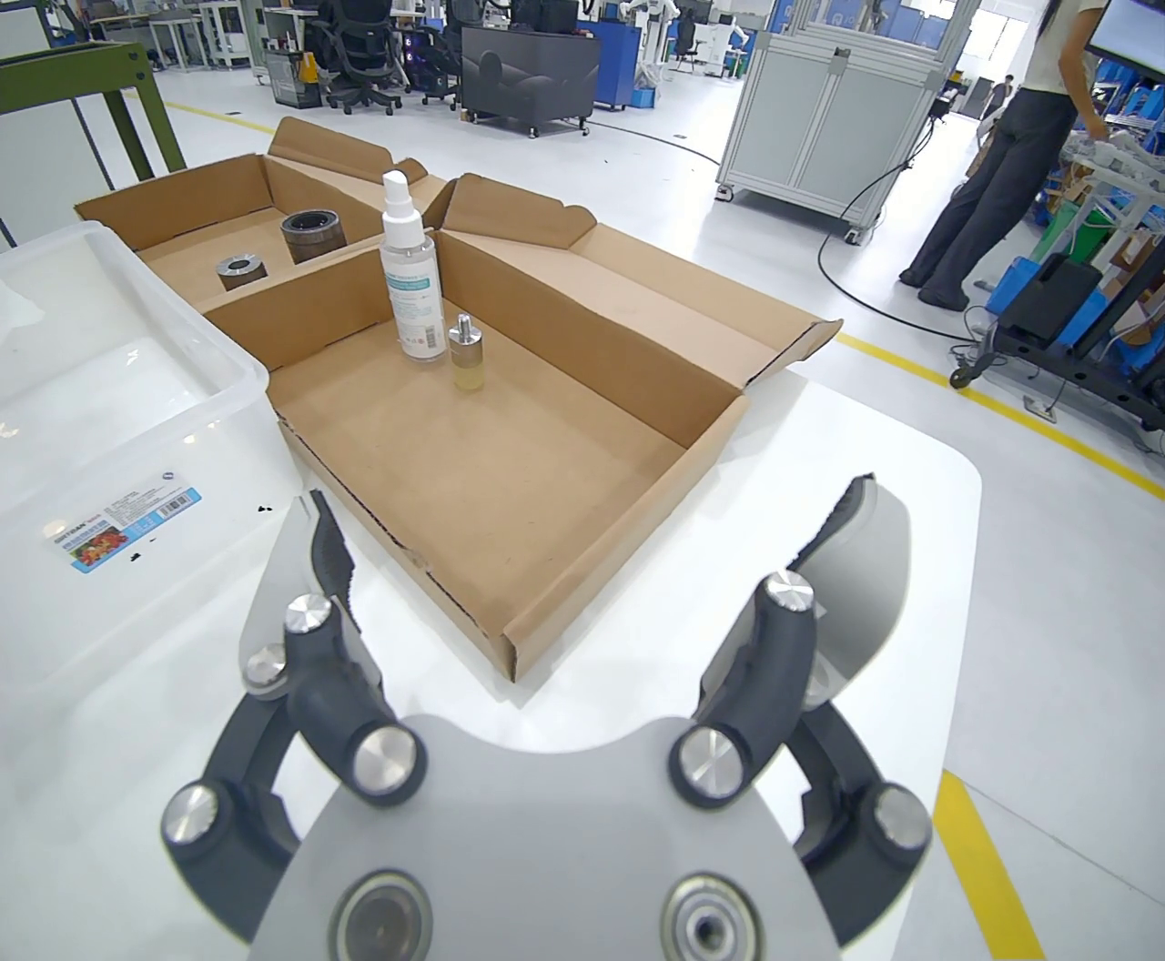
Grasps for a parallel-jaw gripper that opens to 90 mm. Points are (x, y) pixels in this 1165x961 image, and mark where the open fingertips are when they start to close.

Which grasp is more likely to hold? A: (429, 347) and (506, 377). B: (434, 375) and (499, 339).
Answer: B

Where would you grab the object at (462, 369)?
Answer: [[442, 362], [491, 349]]

